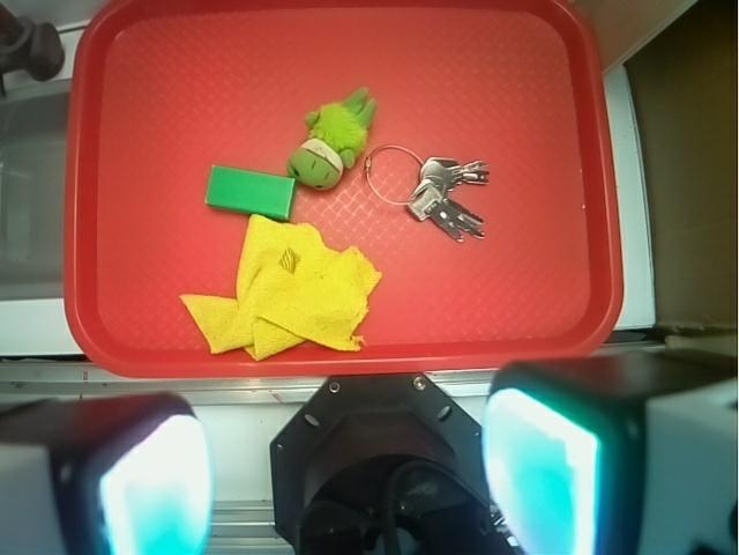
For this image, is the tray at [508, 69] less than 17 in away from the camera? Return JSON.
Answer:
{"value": true}
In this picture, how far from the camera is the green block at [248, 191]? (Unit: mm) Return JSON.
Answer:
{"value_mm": 265}
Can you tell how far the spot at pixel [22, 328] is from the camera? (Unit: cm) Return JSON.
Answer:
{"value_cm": 27.9}
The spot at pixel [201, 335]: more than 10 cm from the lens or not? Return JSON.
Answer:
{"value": true}
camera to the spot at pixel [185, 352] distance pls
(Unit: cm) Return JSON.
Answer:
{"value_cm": 27.3}
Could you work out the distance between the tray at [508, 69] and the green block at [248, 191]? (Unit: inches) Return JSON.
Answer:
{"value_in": 8.8}
